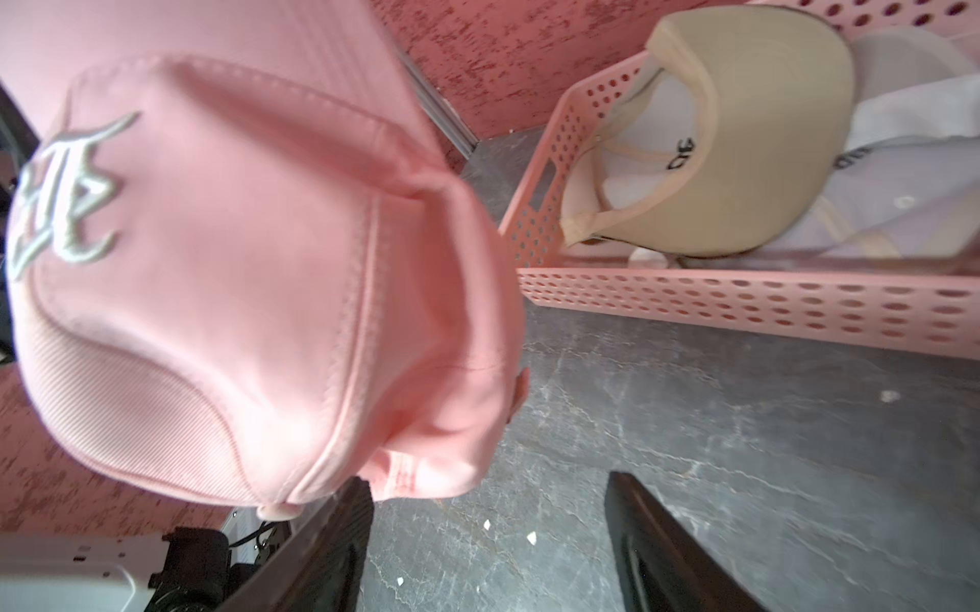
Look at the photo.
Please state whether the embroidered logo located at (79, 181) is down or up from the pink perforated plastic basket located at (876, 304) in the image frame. up
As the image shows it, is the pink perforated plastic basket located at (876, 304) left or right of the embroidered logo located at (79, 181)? right
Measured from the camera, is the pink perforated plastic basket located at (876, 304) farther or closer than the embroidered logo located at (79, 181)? farther
